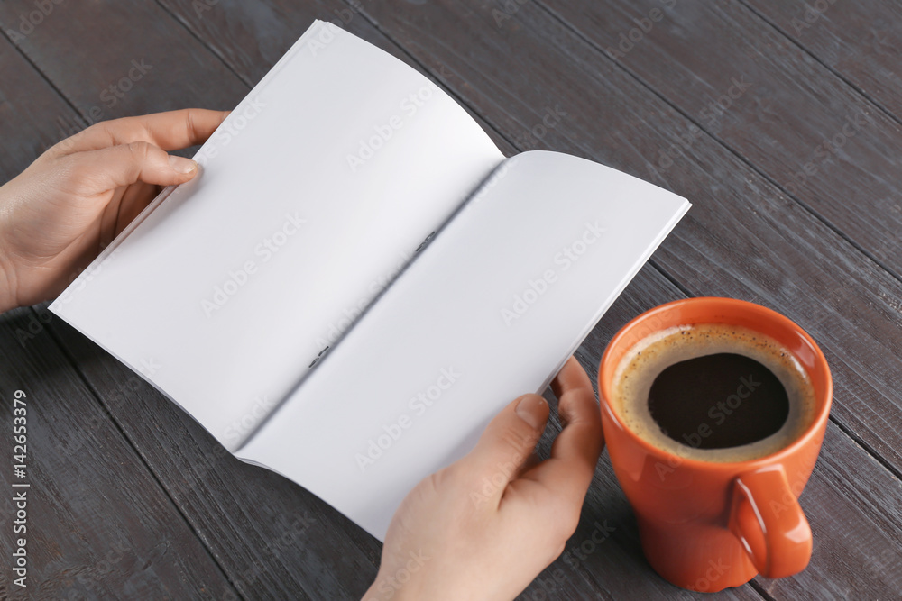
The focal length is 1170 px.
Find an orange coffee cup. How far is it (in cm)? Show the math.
Position in the image: (717, 496)
Opposite edges: (704, 298), (725, 587)
Size in the image = sqrt((725 - 704)^2 + (587 - 298)^2) = 290 px
Actual size: about 9.8 cm
Distance = focal length * actual size / size in the image = 1170 * 9.8 / 290 = 39.5 cm
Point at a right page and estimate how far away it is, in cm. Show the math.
Position in the image: (467, 332)
Opposite edges: (301, 484), (633, 177)
Size in the image = sqrt((633 - 301)^2 + (484 - 177)^2) = 452 px
Actual size: about 18.3 cm
Distance = focal length * actual size / size in the image = 1170 * 18.3 / 452 = 47.4 cm
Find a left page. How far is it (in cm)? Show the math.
Position in the image: (281, 231)
Opposite edges: (141, 371), (429, 83)
Size in the image = sqrt((429 - 141)^2 + (371 - 83)^2) = 407 px
Actual size: about 17.2 cm
Distance = focal length * actual size / size in the image = 1170 * 17.2 / 407 = 49.4 cm
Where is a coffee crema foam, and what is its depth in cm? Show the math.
Position in the image: (704, 345)
Opposite edges: (614, 376), (813, 396)
Size in the image = sqrt((813 - 614)^2 + (396 - 376)^2) = 200 px
Actual size: about 7.0 cm
Distance = focal length * actual size / size in the image = 1170 * 7.0 / 200 = 41.0 cm
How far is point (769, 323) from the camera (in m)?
0.41
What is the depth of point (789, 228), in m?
0.55
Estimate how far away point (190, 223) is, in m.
0.49
